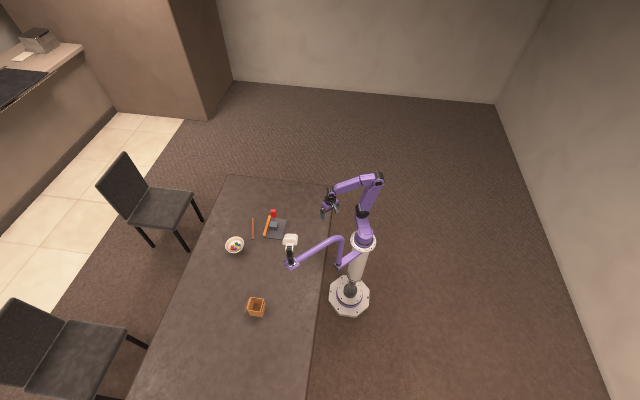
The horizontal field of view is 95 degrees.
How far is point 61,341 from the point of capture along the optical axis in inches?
76.99

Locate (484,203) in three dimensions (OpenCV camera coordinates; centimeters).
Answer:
(186.1, 4.0, 335.0)

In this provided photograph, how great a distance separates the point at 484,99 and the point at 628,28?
210.4 cm

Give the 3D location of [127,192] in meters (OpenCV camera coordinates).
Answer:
(-1.630, -0.064, 2.507)

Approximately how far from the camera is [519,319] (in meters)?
2.56

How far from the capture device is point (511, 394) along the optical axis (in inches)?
87.27

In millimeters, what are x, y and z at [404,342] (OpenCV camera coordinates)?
(693, 1168, 2427)

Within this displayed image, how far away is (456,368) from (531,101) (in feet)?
10.61

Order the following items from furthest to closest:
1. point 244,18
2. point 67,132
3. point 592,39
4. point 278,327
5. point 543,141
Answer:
point 244,18 → point 67,132 → point 543,141 → point 592,39 → point 278,327

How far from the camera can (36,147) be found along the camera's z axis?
10.565 feet

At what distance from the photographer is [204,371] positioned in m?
1.63

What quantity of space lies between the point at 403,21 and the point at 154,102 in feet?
11.45

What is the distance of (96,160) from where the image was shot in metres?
3.65

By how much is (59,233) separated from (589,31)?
5581 mm

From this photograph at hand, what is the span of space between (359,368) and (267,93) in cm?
395.3

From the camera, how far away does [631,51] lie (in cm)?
238.1

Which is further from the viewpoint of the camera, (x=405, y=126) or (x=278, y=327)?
(x=405, y=126)

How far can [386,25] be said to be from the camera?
3.92 meters

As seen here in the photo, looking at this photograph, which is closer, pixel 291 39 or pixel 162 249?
pixel 162 249

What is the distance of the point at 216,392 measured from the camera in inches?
61.81

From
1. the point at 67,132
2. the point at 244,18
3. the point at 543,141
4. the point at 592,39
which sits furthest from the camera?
the point at 244,18

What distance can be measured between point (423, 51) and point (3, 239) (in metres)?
5.33

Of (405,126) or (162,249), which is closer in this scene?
(162,249)
